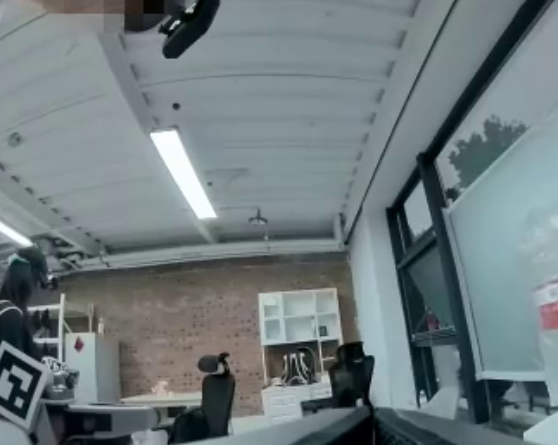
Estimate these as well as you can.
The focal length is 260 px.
Say whether the spot at x=486, y=56 is located less than 0.6 m from the camera that shot this.
Answer:
nope
Could you estimate how much farther the spot at x=261, y=254 is from the camera than the spot at x=374, y=300?
Answer:
approximately 1.20 m
Tell me the distance from the camera to the spot at x=493, y=199.
Answer:
approximately 1.19 m
Tell me which of the spot at x=374, y=159 and the spot at x=320, y=273 sits nearer to the lens.
Answer:
the spot at x=374, y=159
For this image, determine the depth of the spot at x=501, y=207.
Answer:
approximately 1.11 m
Q: distance between the spot at x=261, y=254 and the spot at x=493, y=199?
Answer:
approximately 2.96 m
